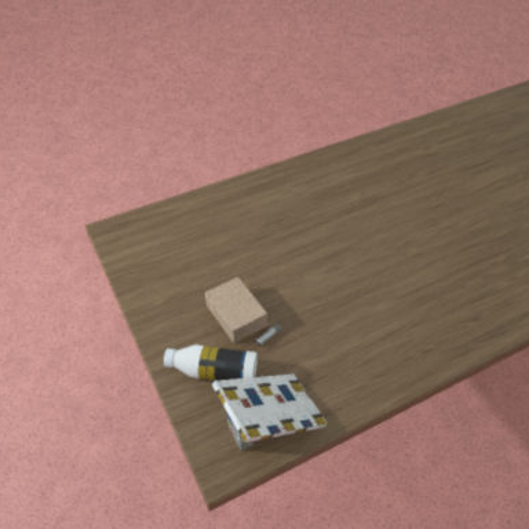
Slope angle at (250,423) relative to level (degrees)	34
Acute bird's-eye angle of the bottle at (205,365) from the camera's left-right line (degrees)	9
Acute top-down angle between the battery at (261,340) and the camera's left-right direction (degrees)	44
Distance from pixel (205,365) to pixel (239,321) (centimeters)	11
